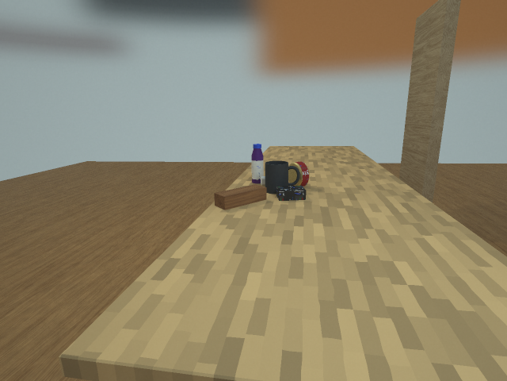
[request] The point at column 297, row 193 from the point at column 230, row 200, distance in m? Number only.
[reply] 0.197
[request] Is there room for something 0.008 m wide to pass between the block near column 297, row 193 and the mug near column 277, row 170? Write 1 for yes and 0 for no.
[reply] 1
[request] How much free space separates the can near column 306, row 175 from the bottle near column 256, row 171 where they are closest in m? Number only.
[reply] 0.093
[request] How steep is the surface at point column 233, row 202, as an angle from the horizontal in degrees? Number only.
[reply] 90
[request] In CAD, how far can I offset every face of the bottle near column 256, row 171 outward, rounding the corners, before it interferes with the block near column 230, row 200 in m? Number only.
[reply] 0.160
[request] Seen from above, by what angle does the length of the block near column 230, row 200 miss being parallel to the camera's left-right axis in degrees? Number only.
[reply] 38
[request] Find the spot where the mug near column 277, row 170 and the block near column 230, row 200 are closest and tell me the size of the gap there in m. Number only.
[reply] 0.049
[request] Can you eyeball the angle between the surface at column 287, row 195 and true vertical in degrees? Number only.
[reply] 0
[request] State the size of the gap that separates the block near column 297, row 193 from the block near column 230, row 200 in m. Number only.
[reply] 0.034
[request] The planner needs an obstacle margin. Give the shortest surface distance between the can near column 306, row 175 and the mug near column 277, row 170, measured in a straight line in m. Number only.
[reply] 0.011
